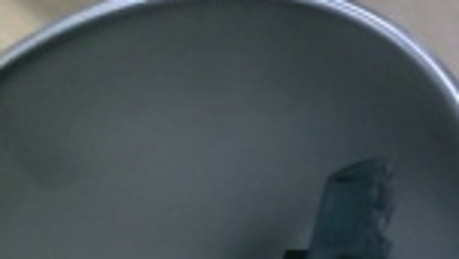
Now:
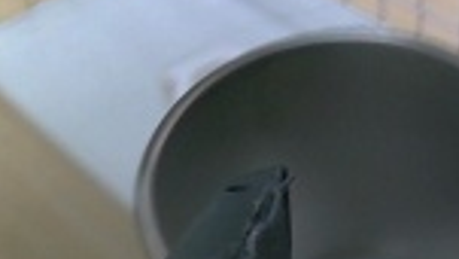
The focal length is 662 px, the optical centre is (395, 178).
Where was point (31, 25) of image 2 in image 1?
out of view
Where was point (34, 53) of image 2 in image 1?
out of view
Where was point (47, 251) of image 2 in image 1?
out of view
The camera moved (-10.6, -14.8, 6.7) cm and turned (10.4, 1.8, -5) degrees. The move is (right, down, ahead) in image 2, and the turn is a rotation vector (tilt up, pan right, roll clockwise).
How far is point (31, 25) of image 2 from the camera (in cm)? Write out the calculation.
Match in image 1: out of view, so can't triangulate
Depth ≈ 35.7 cm
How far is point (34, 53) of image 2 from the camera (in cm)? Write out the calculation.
Match in image 1: out of view, so can't triangulate
Depth ≈ 34.1 cm
